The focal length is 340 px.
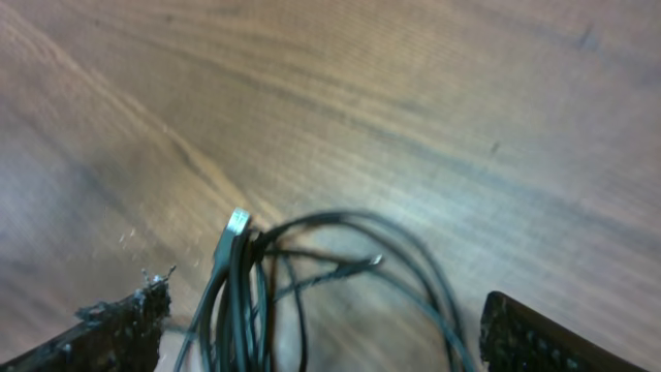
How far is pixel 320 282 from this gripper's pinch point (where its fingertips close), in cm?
13.4

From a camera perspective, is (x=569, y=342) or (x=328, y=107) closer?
(x=569, y=342)

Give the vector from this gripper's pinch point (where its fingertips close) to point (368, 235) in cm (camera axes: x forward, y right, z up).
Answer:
(13.1, 2.8, 0.1)

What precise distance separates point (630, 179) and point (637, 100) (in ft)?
0.168

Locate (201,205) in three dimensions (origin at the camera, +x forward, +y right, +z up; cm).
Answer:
(25.8, -9.7, -1.6)

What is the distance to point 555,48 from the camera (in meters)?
0.225

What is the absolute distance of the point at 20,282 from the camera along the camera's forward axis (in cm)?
28.1

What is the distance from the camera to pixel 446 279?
20.9 centimetres

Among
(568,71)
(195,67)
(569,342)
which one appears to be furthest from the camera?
(195,67)

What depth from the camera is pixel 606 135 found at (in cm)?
20.6

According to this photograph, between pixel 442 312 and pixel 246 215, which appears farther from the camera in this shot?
pixel 246 215

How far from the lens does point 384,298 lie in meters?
0.214

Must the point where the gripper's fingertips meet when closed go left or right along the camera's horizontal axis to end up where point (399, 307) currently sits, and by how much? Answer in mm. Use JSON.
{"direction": "right", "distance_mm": 46}

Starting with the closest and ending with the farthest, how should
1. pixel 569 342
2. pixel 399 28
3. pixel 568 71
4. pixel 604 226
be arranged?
pixel 569 342 < pixel 604 226 < pixel 568 71 < pixel 399 28

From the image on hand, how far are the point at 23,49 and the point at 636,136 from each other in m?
0.534

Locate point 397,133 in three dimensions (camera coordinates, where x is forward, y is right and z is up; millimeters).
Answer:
(236, 49, 35)

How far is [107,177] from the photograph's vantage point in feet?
0.931

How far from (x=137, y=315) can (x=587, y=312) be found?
22.6cm

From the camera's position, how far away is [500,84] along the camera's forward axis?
0.228 meters

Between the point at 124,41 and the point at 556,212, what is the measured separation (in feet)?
1.252

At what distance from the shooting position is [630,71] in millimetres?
212

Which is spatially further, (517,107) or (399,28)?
(399,28)

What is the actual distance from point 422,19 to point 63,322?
1.201 feet

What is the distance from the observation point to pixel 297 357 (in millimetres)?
218

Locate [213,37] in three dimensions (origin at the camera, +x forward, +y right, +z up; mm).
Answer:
(292, -100, 128)

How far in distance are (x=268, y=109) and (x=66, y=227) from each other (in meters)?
0.201

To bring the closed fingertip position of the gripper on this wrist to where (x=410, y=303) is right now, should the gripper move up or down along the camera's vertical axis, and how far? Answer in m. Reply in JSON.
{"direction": "down", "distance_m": 0.040}
